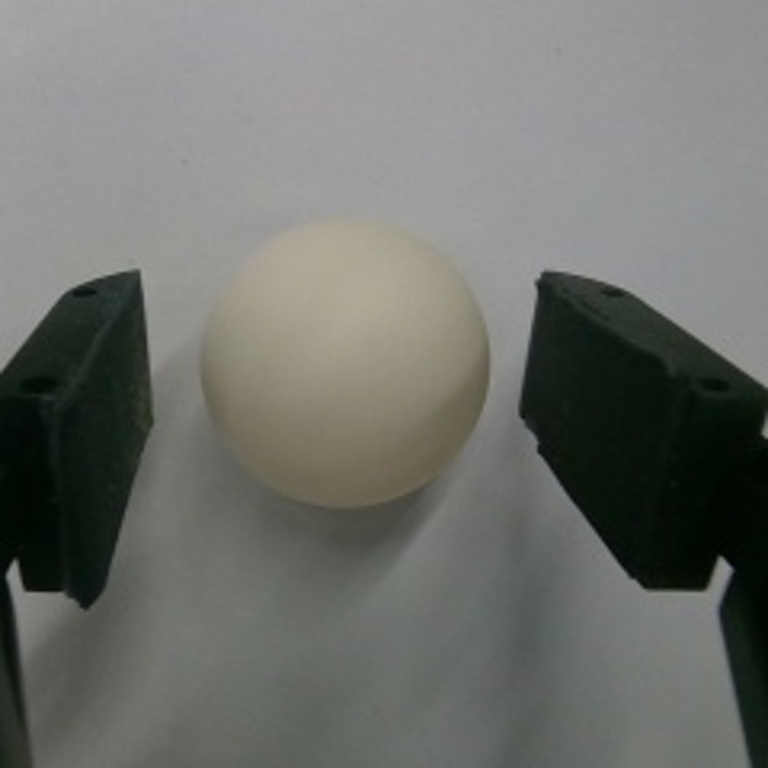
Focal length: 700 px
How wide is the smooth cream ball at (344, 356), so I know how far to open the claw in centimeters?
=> 3.6 centimeters
